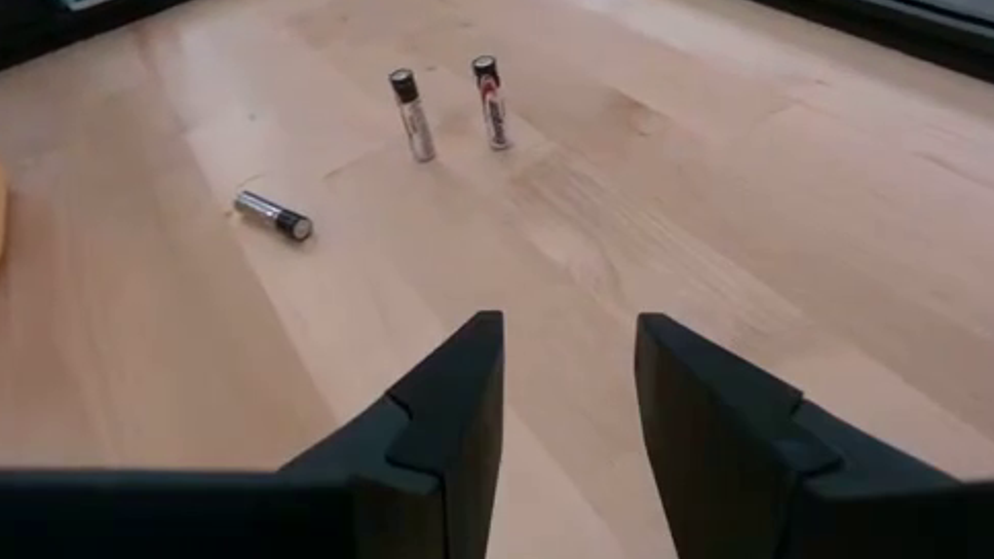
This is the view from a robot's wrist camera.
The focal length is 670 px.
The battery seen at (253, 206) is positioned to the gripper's left.
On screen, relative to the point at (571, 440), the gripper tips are higher.
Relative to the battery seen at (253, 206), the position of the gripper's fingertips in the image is lower.
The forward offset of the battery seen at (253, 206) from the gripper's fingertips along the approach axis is 18cm.
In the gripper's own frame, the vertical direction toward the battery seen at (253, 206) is down.
